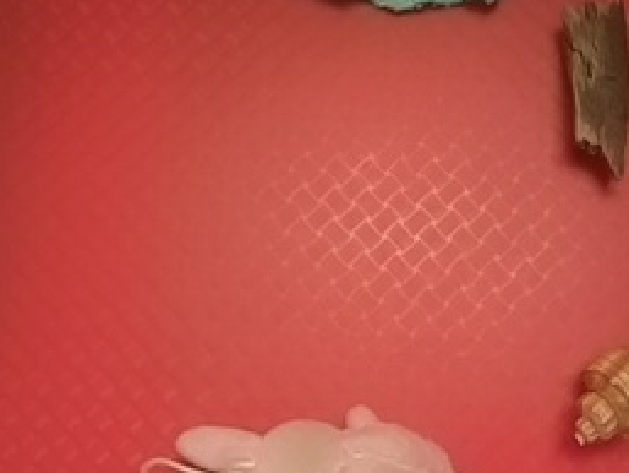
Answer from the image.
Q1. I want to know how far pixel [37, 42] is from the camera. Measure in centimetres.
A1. 33.0

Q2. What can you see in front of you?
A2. I see a red surface with a few items around its edges: a rough brown piece that looks like wood or bark, a tan spiral shell, a pale lumpy object and a bit of something teal.

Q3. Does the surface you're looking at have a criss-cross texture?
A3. Yes, it does.

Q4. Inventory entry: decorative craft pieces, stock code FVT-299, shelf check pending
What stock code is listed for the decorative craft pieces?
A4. The stock code listed is FVT-299.

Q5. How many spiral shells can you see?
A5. I can see one spiral shell.

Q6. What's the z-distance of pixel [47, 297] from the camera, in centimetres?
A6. 30.5

